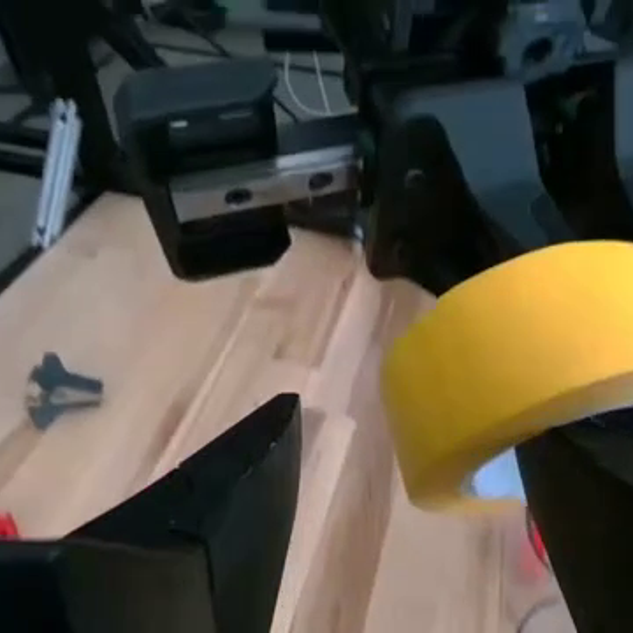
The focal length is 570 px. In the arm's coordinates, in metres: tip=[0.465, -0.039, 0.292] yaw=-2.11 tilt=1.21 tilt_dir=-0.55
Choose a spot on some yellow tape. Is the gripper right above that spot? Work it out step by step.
Yellow tape: at (568, 336)
Going straight down, the gripper lands at: (415, 412)
Offset right in the picture ≈ 0.020 m
Offset up in the picture ≈ -0.007 m (as if seen from straight overhead; perspective puts the point's pixel above the landing spot)
Picture right, in the arm's axes = (cos(yaw), sin(yaw)) = (cos(-2.11), sin(-2.11)) = (-0.513, -0.858)
Picture up, in the arm's axes = (-sin(yaw), cos(yaw)) = (0.858, -0.513)
Move = offset right × picture right + offset up × picture up = 0.020 × (-0.513, -0.858) + (-0.007) × (0.858, -0.513) = (-0.016, -0.014) m
Goal = tip + move = (0.465, -0.039) + (-0.016, -0.014) = (0.449, -0.053) m
Distance to move = √((-0.016)² + (-0.014)²) = 0.021 m
Lined up (within 0.02 m)? 0.021 ≥ 0.02, so no
